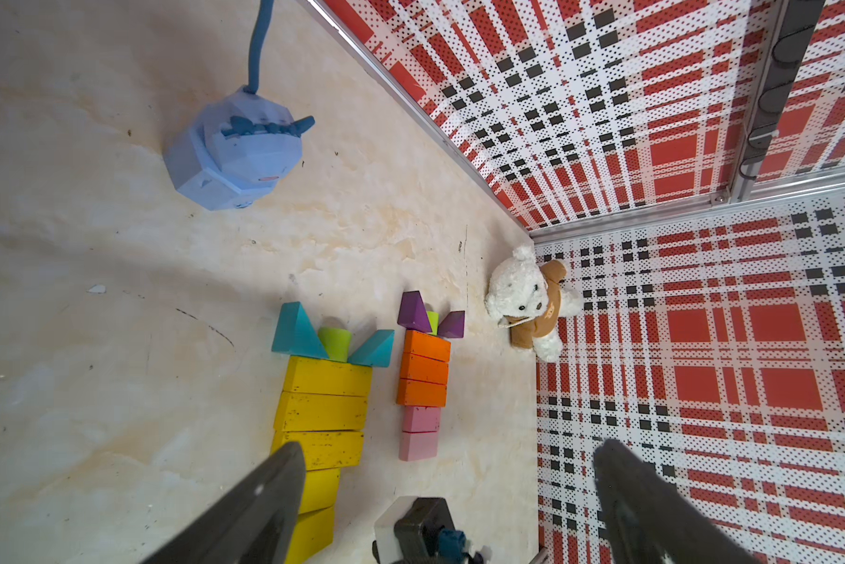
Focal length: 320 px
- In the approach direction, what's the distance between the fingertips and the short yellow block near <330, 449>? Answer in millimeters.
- about 142 mm
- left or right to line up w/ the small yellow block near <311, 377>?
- left
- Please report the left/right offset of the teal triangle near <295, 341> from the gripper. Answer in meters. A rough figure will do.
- 0.13 m to the left
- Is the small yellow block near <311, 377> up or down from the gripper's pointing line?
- down
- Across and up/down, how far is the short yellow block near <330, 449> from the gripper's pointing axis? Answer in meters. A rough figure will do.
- 0.12 m to the left; 0.19 m down
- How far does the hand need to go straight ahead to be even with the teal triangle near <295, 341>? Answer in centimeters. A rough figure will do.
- about 16 cm
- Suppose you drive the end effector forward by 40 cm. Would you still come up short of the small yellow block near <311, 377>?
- no
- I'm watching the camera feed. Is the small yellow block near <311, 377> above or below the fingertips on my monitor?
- above
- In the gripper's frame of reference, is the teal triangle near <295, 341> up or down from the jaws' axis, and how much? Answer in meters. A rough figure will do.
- 0.08 m down
